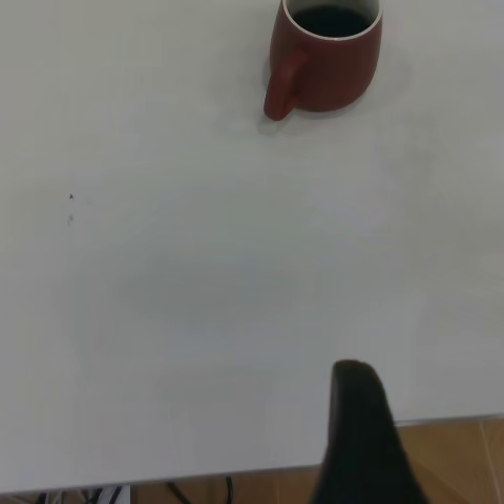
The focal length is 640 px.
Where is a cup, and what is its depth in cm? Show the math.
Pixel: (323, 68)
Opposite edges: (269, 60), (377, 60)
Size in pixels = 377 − 269 = 108 px
True size ≈ 9.2 cm
Depth = focal length × true size ÷ size in pixels = 640 × 9.2 ÷ 108 = 54.5 cm
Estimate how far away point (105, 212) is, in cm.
54.4
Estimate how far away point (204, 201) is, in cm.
54.8
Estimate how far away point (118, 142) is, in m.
0.575
